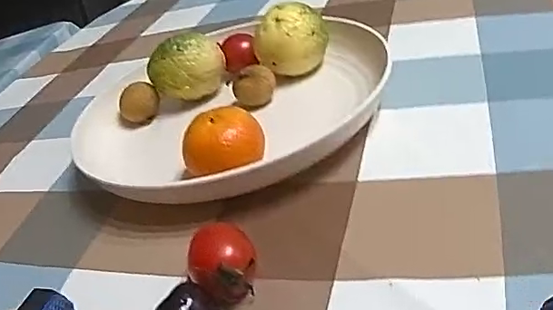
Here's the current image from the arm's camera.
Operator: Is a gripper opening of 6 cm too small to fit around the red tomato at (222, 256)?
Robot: no
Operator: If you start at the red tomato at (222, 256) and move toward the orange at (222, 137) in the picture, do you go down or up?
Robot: up
